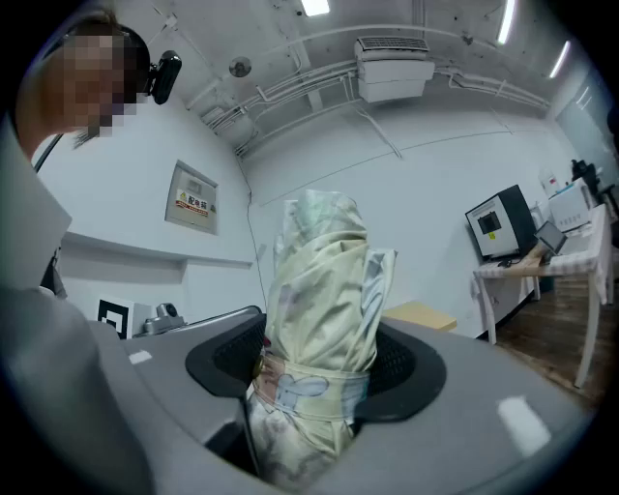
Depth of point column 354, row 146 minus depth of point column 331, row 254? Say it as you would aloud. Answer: four feet
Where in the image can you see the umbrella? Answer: column 319, row 290
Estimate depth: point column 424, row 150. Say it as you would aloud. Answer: four feet
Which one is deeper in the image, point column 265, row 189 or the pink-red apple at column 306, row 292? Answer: can't see any pink-red apple
